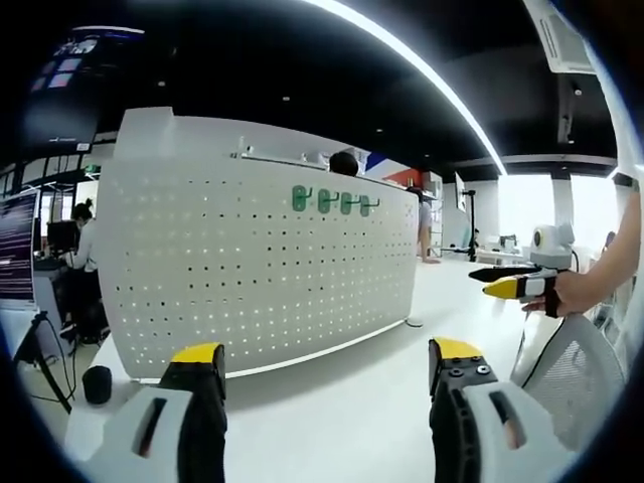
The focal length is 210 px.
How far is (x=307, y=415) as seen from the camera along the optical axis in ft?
0.782

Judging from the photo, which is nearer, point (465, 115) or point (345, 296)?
point (345, 296)

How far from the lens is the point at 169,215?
0.243 m

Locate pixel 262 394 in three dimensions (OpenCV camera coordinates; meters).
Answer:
(-0.102, 0.243, 0.274)

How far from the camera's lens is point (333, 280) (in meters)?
0.412

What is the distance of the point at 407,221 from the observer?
0.535 m

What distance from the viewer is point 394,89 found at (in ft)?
6.722

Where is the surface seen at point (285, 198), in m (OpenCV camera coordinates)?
(-0.065, -0.077, 0.342)

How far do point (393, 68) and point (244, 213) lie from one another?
256.9 cm

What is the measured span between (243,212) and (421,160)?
15.269ft

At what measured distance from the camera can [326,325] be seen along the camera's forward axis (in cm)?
41.4

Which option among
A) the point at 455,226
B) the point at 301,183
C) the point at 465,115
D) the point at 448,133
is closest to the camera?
the point at 301,183

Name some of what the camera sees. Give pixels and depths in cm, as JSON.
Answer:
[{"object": "curved white perforated mounting plate", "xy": [261, 268], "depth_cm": 33.0}, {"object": "plain white table", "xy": [332, 422], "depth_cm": 22.4}]

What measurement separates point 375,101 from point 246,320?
2.974 m

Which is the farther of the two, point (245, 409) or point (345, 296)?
point (345, 296)

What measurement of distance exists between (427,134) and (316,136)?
191.3 cm

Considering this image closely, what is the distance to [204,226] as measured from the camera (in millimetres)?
275

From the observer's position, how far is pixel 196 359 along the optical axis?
0.259ft
